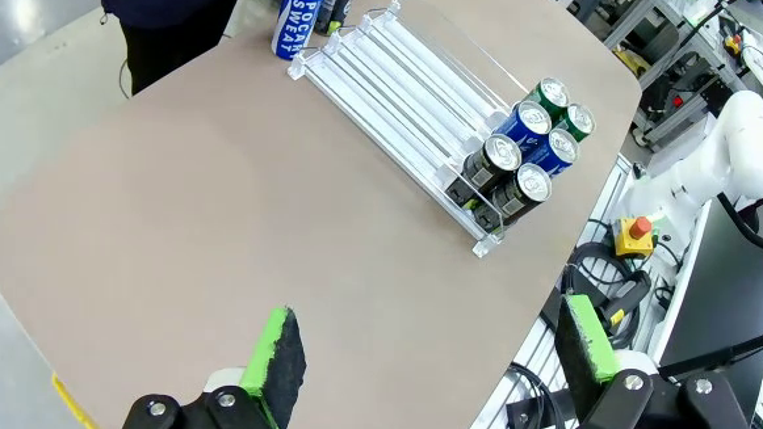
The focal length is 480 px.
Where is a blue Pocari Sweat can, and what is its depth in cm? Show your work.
Position in the image: (527, 126)
Opposite edges: (511, 114), (542, 140)
Size in the image = √((542 − 511)² + (140 − 114)²) = 40 px
Real size ≈ 5.3 cm
Distance = focal length × real size ÷ size in the image = 480 × 5.3 ÷ 40 = 63.6 cm
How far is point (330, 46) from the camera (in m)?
0.69
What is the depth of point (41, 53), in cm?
142.5
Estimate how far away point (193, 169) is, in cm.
54.6
